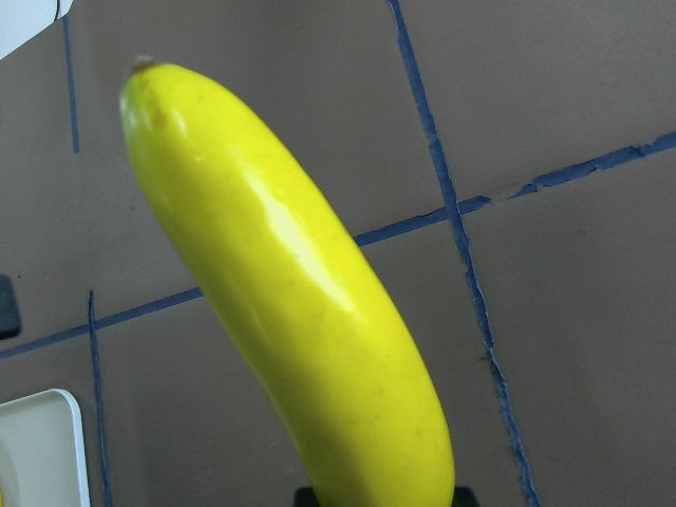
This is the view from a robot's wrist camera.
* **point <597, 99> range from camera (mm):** 339
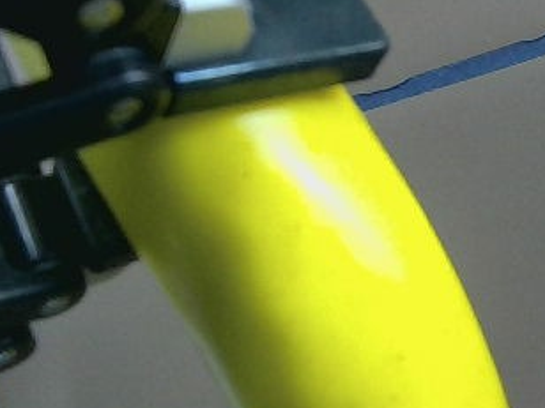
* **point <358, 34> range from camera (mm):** 121
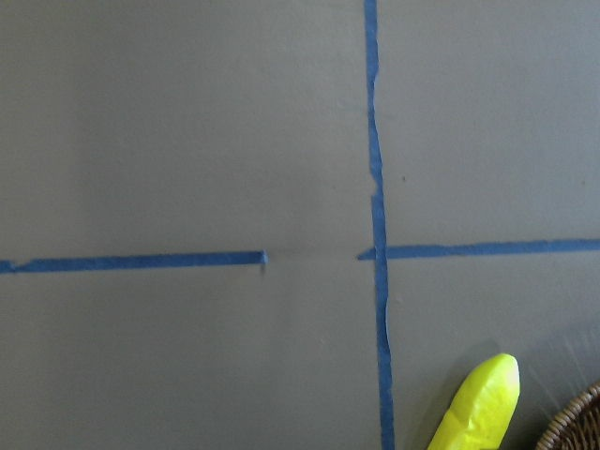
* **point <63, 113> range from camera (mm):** 326
